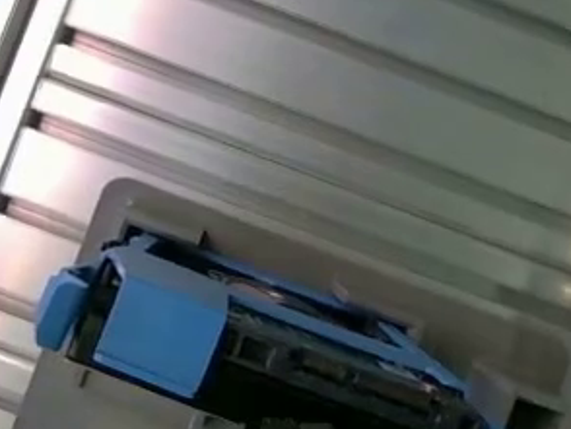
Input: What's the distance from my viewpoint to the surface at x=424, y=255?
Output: 34.6 cm
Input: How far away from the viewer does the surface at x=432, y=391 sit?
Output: 20.1 cm
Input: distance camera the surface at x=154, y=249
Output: 26.9 cm
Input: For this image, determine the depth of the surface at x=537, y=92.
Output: 34.4 cm
